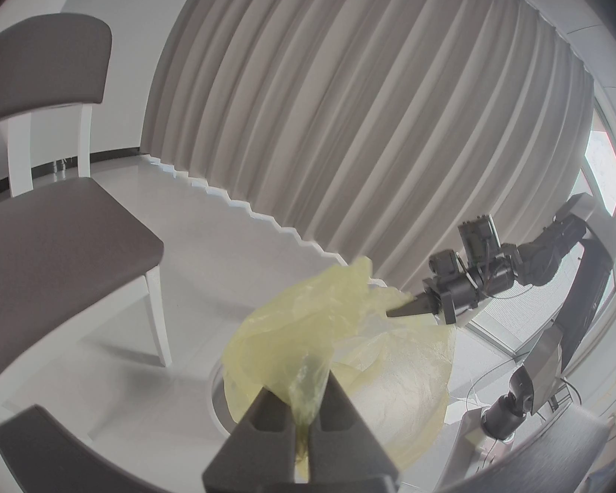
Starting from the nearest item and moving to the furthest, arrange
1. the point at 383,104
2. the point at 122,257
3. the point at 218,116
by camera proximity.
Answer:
the point at 122,257
the point at 383,104
the point at 218,116

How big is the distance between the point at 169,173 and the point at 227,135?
681 mm

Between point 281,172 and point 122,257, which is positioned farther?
point 281,172

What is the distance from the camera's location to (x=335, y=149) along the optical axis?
1.15 meters

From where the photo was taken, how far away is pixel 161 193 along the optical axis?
1116 millimetres

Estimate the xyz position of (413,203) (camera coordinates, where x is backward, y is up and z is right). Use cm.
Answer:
(-113.9, 27.9, 67.2)

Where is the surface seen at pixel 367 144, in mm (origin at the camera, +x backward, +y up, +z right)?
(-1090, 626, 371)

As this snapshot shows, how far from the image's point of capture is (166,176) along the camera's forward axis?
4.406ft

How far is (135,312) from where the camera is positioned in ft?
1.60

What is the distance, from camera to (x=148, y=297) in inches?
10.63

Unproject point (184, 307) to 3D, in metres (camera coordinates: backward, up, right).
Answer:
(-0.610, -0.225, -0.458)

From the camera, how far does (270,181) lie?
4.301 feet

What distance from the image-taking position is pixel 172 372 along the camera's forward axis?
42.1 centimetres

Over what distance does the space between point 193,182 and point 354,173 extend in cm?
131.0

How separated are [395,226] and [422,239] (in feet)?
0.66

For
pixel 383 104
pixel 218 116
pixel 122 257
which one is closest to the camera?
pixel 122 257

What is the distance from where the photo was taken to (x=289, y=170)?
129.6 cm

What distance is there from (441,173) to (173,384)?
158.4 centimetres

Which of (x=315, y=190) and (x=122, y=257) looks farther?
(x=315, y=190)

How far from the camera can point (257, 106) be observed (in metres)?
1.12

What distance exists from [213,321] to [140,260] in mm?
511

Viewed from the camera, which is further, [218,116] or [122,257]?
[218,116]

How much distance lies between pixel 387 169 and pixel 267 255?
91.5 cm
